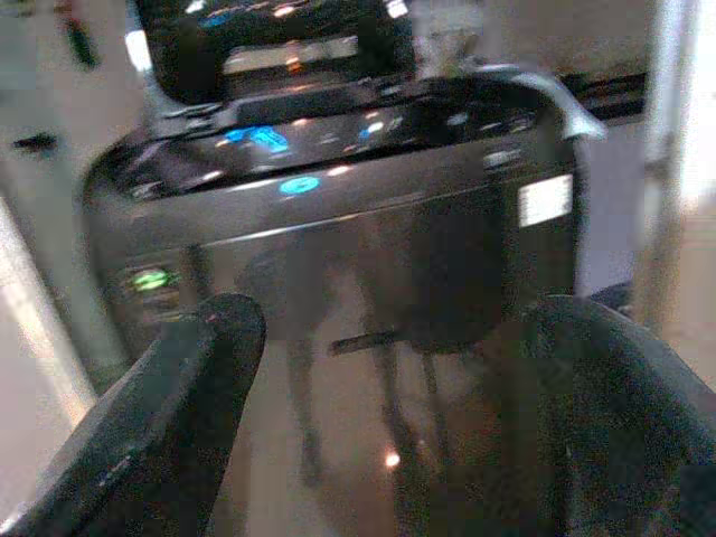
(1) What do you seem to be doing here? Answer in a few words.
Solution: Reaching toward a dark appliance
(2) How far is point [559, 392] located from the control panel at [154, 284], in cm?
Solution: approximately 46.6 centimetres
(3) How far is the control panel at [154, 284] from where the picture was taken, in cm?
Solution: approximately 47.8 centimetres
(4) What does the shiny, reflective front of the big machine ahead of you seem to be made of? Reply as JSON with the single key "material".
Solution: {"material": "glossy plastic or glass"}
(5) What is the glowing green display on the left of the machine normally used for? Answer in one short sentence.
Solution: It is normally used to show the machine's settings or status.
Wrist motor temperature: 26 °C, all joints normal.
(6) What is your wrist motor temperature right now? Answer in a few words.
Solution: 26 °C
